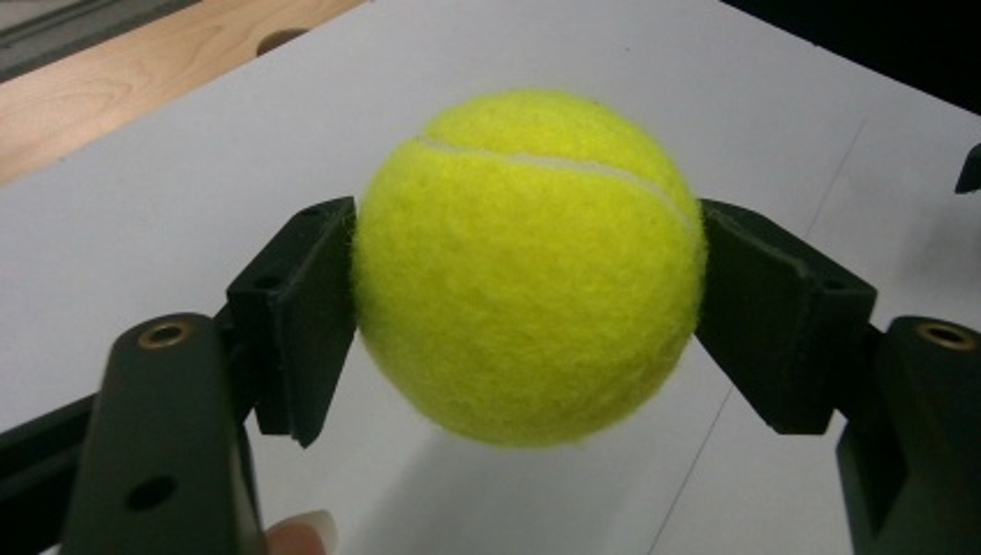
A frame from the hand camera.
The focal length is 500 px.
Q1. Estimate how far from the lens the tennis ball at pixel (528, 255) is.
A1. Approximately 8.1 cm

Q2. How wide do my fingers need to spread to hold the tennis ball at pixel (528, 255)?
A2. Approximately 6.7 cm

